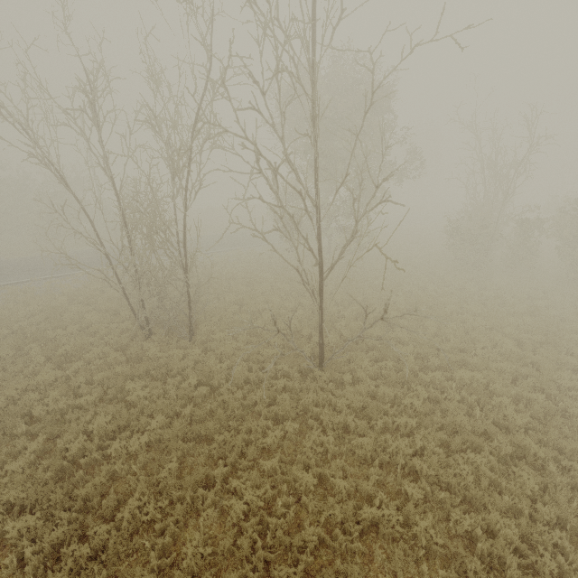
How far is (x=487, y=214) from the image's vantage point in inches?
752

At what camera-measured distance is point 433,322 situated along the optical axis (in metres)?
13.3

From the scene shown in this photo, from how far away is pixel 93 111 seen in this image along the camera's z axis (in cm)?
914

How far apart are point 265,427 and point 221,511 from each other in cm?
218

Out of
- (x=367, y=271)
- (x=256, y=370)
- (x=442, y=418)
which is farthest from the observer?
(x=367, y=271)

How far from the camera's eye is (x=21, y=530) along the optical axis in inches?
226

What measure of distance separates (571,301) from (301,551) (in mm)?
19025

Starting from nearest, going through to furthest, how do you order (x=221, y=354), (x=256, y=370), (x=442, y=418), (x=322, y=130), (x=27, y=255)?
(x=442, y=418)
(x=256, y=370)
(x=221, y=354)
(x=322, y=130)
(x=27, y=255)

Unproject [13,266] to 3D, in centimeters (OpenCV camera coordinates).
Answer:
(-2033, -163, 2130)

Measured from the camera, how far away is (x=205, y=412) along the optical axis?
29.0 ft

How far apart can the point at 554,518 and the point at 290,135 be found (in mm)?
22680

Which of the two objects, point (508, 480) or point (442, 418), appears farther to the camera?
point (442, 418)

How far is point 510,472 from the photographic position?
6898 mm

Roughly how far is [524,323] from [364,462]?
11.7 meters

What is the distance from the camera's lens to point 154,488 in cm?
642

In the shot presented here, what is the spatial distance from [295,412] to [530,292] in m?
16.5

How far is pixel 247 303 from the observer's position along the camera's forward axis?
14898 millimetres

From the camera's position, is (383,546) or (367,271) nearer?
(383,546)

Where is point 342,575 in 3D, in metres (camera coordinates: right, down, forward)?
(0.94, 5.02, 5.06)

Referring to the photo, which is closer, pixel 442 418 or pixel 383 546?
pixel 383 546

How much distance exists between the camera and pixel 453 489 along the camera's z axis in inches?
267

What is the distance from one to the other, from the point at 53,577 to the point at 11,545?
6.21 feet

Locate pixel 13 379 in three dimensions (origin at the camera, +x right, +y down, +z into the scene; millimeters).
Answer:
(-9554, 3143, 10008)
